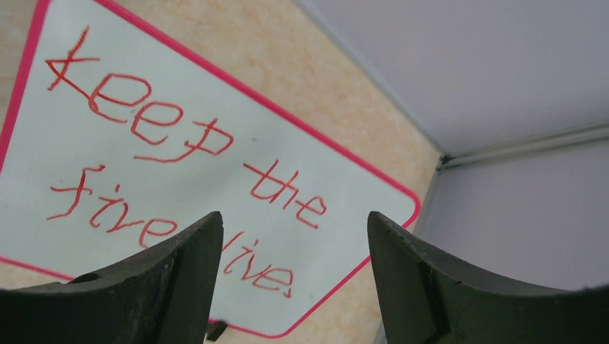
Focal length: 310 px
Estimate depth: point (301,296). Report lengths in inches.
15 in

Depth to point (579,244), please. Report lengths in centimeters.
44 cm

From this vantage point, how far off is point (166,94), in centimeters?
23 cm

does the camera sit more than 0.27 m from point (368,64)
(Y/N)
Y

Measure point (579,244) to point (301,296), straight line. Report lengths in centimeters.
41 cm

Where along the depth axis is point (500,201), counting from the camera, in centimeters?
59 cm

